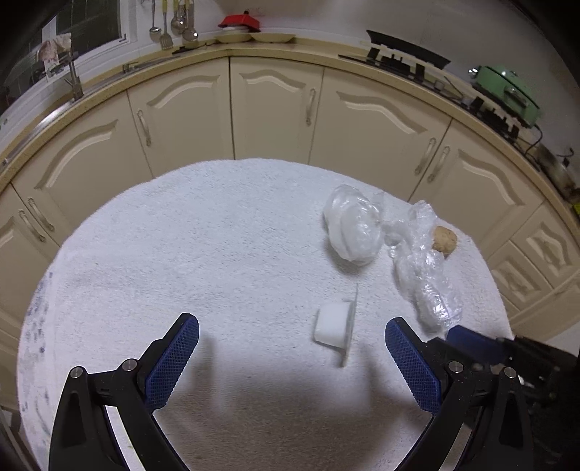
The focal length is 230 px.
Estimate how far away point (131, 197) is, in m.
0.21
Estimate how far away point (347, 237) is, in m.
0.16
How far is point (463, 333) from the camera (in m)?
0.13
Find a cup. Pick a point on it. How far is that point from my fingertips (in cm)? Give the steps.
Where the fingertips would meet: pixel (289, 312), depth ~ 13.1 cm
Cup: pixel (333, 326), depth ~ 14.4 cm
Forward = object depth - fingertip depth = 14.4 - 13.1 = 1.3 cm
Right of the fingertips ~ 2.9 cm
Down from the fingertips ~ 1.4 cm
Straight-line distance = sqrt(forward**2 + right**2 + down**2) = sqrt(1.3**2 + 2.9**2 + 1.4**2) = 3.5 cm
